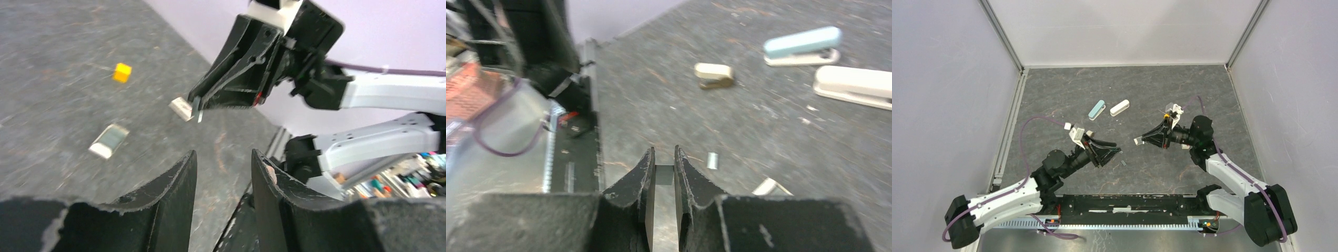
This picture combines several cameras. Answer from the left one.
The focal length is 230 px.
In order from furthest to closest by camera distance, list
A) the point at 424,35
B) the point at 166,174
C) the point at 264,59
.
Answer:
the point at 424,35, the point at 264,59, the point at 166,174

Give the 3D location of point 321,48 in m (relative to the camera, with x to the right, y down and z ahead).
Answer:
(0.135, -0.111, 0.320)

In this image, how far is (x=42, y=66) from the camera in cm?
37.8

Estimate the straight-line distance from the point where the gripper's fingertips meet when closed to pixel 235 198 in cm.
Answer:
33.3

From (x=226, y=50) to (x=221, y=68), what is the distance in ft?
0.085

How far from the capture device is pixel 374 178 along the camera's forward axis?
0.976 meters

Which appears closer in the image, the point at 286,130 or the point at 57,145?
the point at 57,145

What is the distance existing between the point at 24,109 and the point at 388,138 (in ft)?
1.914

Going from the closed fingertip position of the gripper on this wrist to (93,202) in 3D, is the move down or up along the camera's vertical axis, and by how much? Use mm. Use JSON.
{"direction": "down", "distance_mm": 82}

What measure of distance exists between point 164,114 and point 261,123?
13.58 inches

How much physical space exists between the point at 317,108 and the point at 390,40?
39.8 cm

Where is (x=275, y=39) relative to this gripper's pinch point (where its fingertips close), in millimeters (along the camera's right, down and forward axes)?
(57, -117, 108)

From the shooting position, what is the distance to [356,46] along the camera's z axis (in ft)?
2.004

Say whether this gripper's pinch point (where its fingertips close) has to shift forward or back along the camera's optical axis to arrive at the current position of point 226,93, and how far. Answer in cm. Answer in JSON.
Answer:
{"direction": "forward", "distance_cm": 11.2}

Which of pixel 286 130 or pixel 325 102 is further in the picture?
pixel 286 130

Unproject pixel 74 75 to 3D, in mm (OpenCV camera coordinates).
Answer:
(-275, -92, 407)

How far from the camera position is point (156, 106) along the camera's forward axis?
1.594 feet

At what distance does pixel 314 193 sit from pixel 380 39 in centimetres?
67.2

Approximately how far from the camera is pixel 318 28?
0.301 metres

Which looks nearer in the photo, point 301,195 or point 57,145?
point 301,195

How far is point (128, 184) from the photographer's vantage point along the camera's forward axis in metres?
0.343

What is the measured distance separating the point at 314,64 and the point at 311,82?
2.6 centimetres

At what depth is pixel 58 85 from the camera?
14.78 inches

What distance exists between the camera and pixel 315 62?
0.328 m

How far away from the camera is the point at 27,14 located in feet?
1.411

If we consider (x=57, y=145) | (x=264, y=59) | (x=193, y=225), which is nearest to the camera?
(x=264, y=59)

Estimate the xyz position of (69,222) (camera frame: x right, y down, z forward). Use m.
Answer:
(-0.023, 0.014, 0.033)
